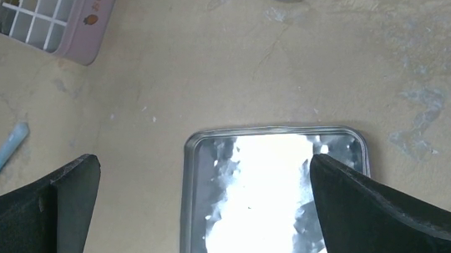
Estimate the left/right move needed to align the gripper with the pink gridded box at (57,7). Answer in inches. left by 7.8
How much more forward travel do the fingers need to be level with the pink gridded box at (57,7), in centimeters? 33.9
